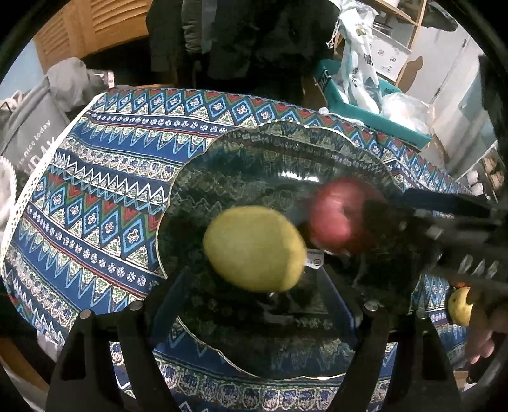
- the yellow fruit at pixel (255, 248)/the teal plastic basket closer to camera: the yellow fruit
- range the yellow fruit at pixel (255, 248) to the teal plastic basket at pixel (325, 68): 52.8 cm
